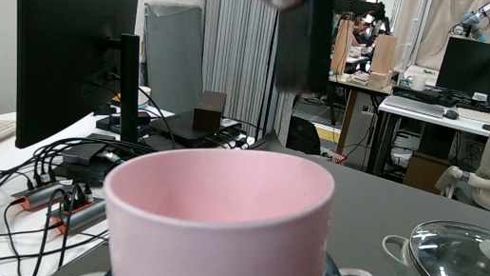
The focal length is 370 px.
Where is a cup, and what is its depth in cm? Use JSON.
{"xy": [217, 231], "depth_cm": 8.0}
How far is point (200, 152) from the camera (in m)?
0.138
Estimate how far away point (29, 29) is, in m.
0.583
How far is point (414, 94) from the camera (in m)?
2.320
